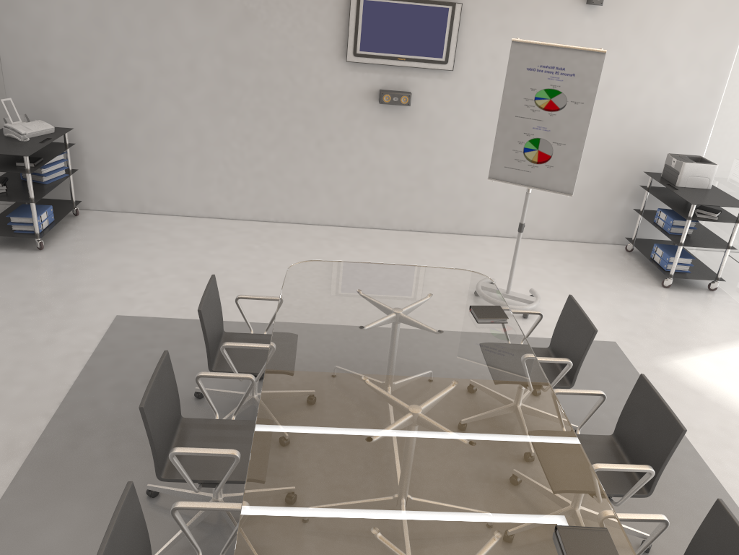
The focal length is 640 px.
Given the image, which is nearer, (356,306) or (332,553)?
(332,553)

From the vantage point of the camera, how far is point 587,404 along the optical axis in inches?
166

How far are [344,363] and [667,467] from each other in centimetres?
207

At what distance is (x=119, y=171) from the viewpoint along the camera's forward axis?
6.36 metres

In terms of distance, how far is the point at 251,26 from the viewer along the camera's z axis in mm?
5839

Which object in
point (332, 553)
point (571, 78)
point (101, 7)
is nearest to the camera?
point (332, 553)

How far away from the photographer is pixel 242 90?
6.08m

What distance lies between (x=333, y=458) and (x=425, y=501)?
40 centimetres

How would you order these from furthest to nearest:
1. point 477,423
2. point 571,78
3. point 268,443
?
point 571,78, point 477,423, point 268,443

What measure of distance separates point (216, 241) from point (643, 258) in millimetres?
4345

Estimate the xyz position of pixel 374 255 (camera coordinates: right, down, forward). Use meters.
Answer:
(0.05, -0.21, 6.12)

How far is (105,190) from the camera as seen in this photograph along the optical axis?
644 cm

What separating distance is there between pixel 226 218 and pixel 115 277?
1637 millimetres

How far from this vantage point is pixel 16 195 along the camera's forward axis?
545 centimetres

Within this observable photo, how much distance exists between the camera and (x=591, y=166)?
657 cm

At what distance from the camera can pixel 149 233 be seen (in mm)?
6127

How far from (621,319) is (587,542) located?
11.5ft

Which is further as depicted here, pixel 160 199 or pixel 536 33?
pixel 160 199

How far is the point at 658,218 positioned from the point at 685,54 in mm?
1574

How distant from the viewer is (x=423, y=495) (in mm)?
2356

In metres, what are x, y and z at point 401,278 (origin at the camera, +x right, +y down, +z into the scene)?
(0.20, 0.01, 4.01)

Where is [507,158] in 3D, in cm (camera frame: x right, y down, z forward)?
(107, -92, 496)

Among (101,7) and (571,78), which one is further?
(101,7)
